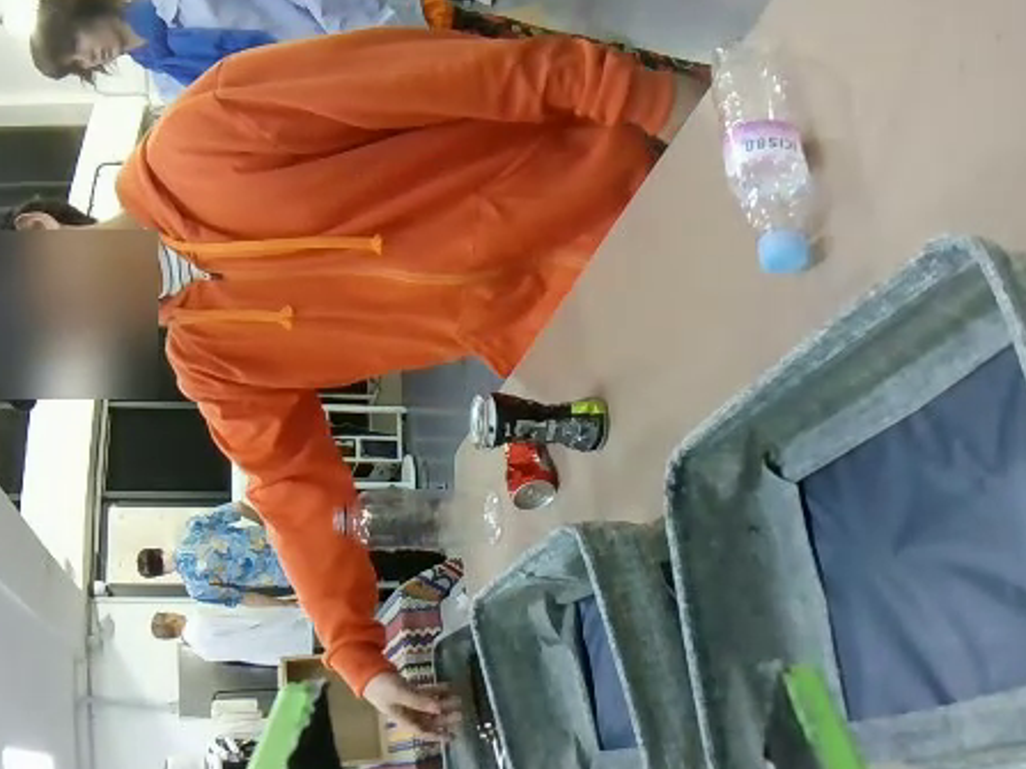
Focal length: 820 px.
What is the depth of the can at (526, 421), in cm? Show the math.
Real size ~ 13.3 cm
Edge pixels: (471, 420), (606, 423)
Apparent size = sqrt((606 - 471)**2 + (423 - 420)**2) = 135 px
Depth = focal length * real size / apparent size = 820 * 13.3 / 135 = 80.8 cm
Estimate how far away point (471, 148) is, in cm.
95.0
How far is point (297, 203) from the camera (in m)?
0.903
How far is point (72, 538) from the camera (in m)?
5.079
